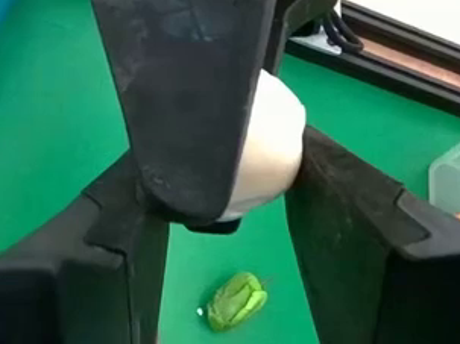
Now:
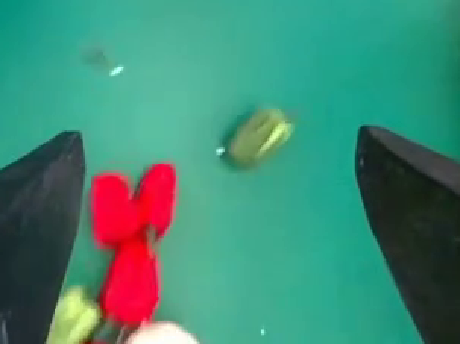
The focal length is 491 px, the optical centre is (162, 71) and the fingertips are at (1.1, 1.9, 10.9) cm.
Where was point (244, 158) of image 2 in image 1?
[221, 322]
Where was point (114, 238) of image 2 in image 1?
out of view
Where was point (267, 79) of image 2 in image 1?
[246, 247]
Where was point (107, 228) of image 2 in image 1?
out of view
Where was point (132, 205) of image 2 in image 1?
out of view
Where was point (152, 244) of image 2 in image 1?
out of view
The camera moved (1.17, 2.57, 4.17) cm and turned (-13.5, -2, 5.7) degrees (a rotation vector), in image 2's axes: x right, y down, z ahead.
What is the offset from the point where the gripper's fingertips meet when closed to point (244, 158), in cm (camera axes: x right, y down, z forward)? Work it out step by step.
Match in image 1: (221, 322)
Lens distortion: small, but the shift is too small to rely on once the turn is undone
Depth by eye ≈ 28.2 cm
Right of the camera = (x - centre x) × depth / focal length = (244 - 162) × 28.2 / 491 = 4.7 cm
Down from the camera = (y - centre y) × depth / focal length = (158 - 71) × 28.2 / 491 = 5.0 cm
From the fingertips = (right, down, depth) - fingertips = (4.7, 5.0, 28.2) - (1.1, 1.9, 10.9) = (3.6, 3.1, 17.3) cm
Would closing now pinch that exact spot? no
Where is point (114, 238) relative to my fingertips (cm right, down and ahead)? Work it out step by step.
Match in image 1: out of view, so can't triangulate
Depth by eye ≈ 25.5 cm
Right of the camera = (x - centre x) × depth / focal length = (114 - 162) × 25.5 / 491 = -2.5 cm
Down from the camera = (y - centre y) × depth / focal length = (238 - 71) × 25.5 / 491 = 8.7 cm
From the fingertips = (right, down, depth) - fingertips = (-2.5, 8.7, 25.5) - (1.1, 1.9, 10.9) = (-3.6, 6.8, 14.6) cm
Would closing now pinch that exact spot? no
